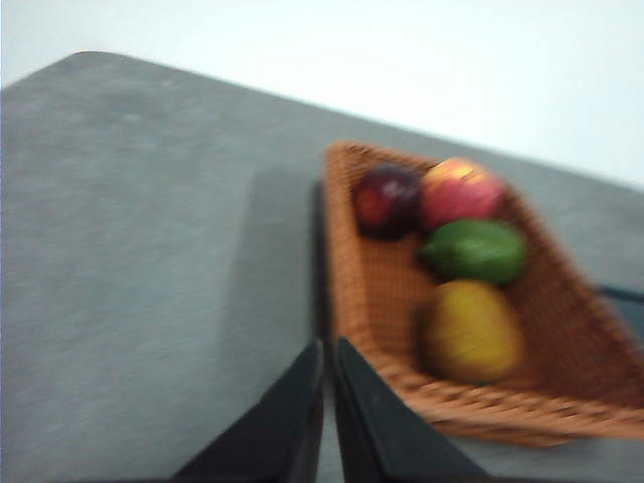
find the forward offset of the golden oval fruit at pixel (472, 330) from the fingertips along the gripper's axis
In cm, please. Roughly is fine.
13
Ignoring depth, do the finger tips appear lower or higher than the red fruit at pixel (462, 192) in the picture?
lower
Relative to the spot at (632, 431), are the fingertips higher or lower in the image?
higher
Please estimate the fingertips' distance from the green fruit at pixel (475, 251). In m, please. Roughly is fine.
0.26
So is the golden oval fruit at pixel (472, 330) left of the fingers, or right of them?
right
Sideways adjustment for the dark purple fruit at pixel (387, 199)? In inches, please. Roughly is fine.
right by 2
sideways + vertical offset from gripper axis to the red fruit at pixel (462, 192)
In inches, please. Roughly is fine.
right by 4 and down by 1
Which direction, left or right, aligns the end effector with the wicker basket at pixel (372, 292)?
right
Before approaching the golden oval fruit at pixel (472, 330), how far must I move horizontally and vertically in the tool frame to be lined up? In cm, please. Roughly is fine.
right by 8 and down by 7
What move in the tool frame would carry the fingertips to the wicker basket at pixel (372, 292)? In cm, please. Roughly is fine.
right by 3, down by 9 and forward by 21
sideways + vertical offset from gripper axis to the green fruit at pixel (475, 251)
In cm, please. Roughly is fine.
right by 11 and down by 6
